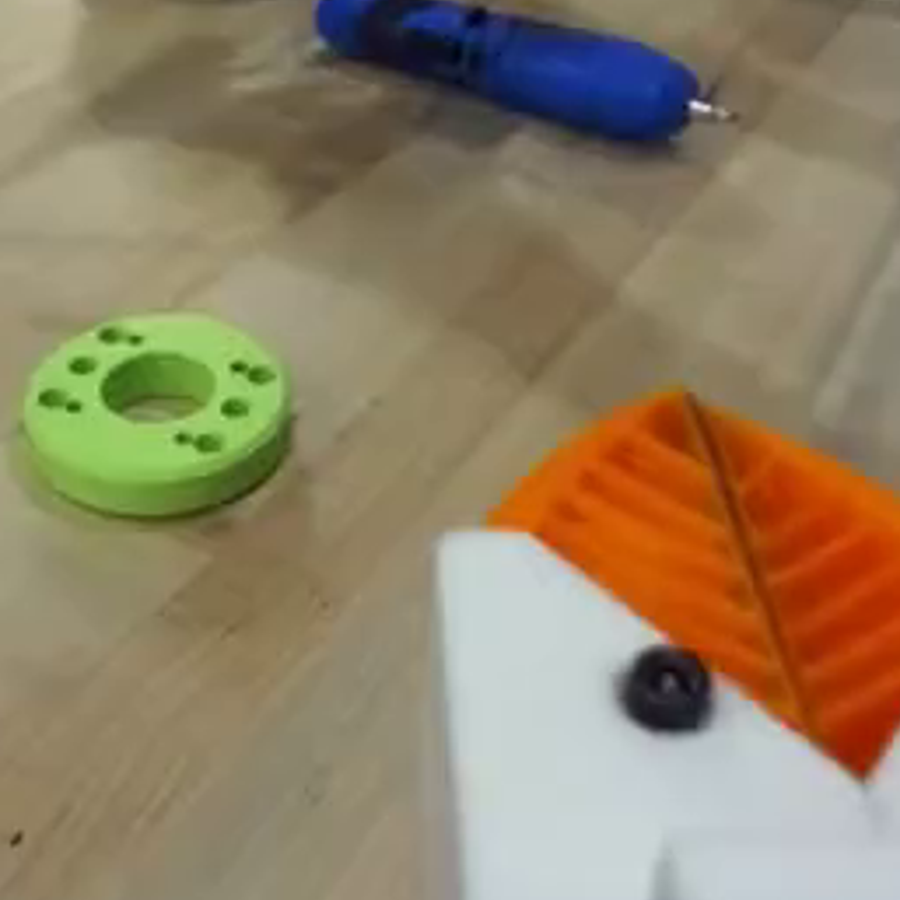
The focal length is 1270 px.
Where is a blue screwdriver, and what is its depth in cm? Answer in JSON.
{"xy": [579, 78], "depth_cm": 61.2}
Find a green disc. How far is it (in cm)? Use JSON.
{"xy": [159, 400], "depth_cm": 45.3}
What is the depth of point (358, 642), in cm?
37.3
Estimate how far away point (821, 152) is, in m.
0.64
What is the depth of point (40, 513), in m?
0.41
